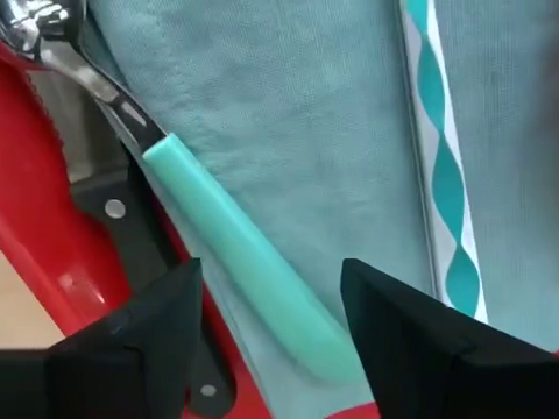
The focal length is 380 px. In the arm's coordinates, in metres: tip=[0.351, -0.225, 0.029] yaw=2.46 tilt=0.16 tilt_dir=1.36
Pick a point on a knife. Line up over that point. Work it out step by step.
Knife: pixel (108, 186)
Going straight down, the gripper lands at: (274, 266)
Gap right in the picture ≈ -0.047 m
Gap up in the picture ≈ 0.025 m
Picture right, in the arm's axes = (cos(yaw), sin(yaw)) = (cos(2.46), sin(2.46)) = (-0.777, 0.630)
Picture up, in the arm's axes = (-sin(yaw), cos(yaw)) = (-0.630, -0.777)
Move = gap right × picture right + gap up × picture up = -0.047 × (-0.777, 0.630) + 0.025 × (-0.630, -0.777) = (0.021, -0.049) m
New position = tip + move = (0.351, -0.225) + (0.021, -0.049) = (0.372, -0.274) m
Distance to move = √(0.021² + (-0.049)²) = 0.053 m
Lined up before the move (within 0.02 m)? 0.053 ≥ 0.02, so no
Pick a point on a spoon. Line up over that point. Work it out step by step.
Spoon: pixel (36, 25)
Going straight down, the gripper lands at: (274, 266)
Gap right in the picture ≈ -0.056 m
Gap up in the picture ≈ 0.067 m
Picture right, in the arm's axes = (cos(yaw), sin(yaw)) = (cos(2.46), sin(2.46)) = (-0.777, 0.630)
Picture up, in the arm's axes = (-sin(yaw), cos(yaw)) = (-0.630, -0.777)
Move = gap right × picture right + gap up × picture up = -0.056 × (-0.777, 0.630) + 0.067 × (-0.630, -0.777) = (0.001, -0.087) m
New position = tip + move = (0.351, -0.225) + (0.001, -0.087) = (0.352, -0.312) m
Distance to move = √(0.001² + (-0.087)²) = 0.087 m
Lined up before the move (within 0.02 m)? 0.087 ≥ 0.02, so no
